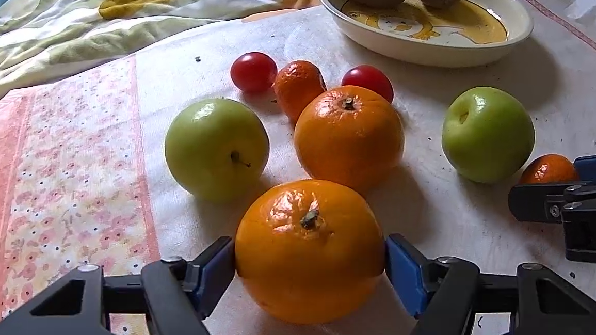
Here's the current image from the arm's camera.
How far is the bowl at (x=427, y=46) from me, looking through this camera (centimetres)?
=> 25.5
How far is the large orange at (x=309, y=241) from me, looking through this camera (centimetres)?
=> 12.8
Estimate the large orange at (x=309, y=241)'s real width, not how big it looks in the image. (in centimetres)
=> 5.5
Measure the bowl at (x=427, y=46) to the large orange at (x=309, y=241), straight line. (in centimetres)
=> 18.5
